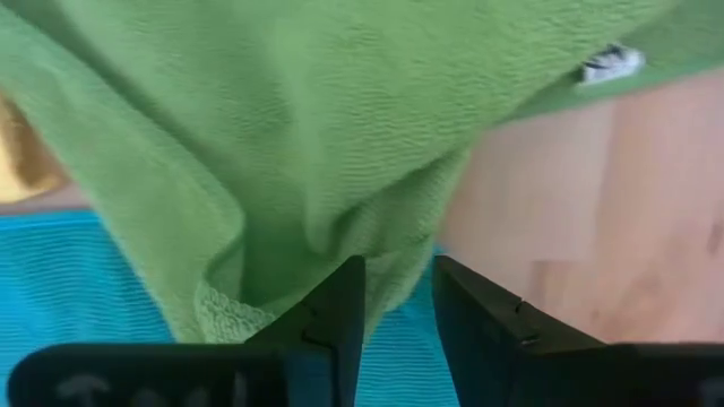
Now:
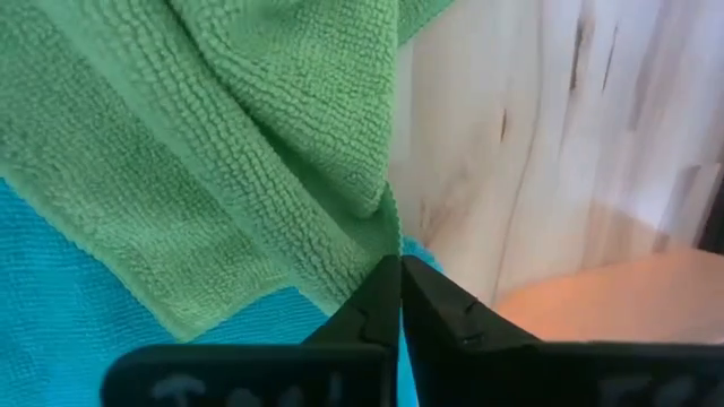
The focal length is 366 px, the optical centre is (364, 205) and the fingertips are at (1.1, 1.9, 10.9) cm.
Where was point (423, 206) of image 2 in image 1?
[596, 313]
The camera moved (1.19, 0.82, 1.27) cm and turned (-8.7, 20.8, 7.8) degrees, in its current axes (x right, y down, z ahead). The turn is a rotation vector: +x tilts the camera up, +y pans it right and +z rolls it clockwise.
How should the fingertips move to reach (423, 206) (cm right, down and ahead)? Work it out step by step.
Match in image 1: (596, 313)
Lens distortion: small, but the shift is too small to rely on once the turn is undone
Depth ≈ 15.1 cm
Right of the camera = (x − centre x) × depth / focal length = (423 − 364) × 15.1 / 366 = 2.4 cm
Down from the camera = (y − centre y) × depth / focal length = (206 − 205) × 15.1 / 366 = 0.0 cm
Offset = (right, down, depth) − fingertips = (2.4, 0.0, 15.1) − (1.1, 1.9, 10.9) = (1.3, -1.9, 4.2) cm
Would the fingertips close on that exact spot? no
